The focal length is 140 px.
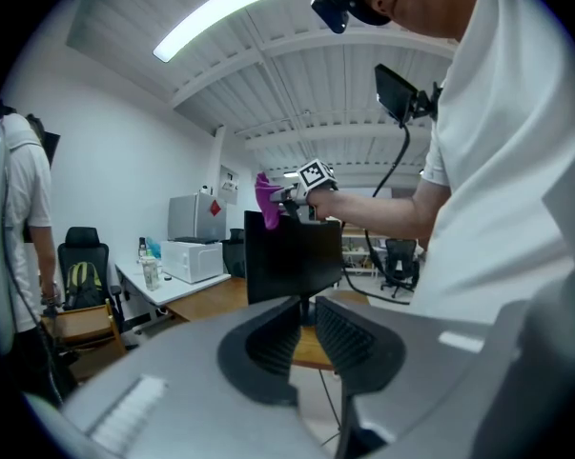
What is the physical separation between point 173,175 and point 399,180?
460.3 centimetres

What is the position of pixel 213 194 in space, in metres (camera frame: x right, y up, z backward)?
(-1.081, 0.499, -1.956)

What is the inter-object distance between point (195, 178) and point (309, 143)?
2.079 m

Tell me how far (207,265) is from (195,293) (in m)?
0.231

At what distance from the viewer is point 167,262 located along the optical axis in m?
0.903

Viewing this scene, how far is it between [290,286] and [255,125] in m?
2.521

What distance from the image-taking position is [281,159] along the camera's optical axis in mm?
3256

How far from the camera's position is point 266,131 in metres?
2.239

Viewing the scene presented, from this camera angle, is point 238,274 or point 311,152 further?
point 311,152

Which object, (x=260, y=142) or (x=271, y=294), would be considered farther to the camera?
(x=260, y=142)

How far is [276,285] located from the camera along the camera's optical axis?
458 mm

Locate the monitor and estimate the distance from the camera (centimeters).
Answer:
(295, 256), 52.0 centimeters

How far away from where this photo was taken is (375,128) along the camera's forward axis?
64.83 inches

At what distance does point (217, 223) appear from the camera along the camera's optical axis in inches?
63.87

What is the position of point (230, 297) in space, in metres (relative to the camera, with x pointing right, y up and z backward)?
(-0.316, -0.371, -0.727)

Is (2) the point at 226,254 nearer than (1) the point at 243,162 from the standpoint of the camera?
Yes

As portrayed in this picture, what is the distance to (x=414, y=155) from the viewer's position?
223.0cm

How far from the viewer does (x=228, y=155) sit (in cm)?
214.8

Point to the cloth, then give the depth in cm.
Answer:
[265,202], 42.8 cm
